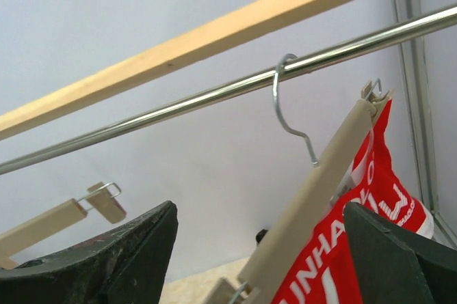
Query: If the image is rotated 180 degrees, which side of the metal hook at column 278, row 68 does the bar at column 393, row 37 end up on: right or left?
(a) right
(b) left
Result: b
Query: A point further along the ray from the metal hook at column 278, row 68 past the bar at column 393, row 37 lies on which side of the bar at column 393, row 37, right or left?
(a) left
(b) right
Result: b
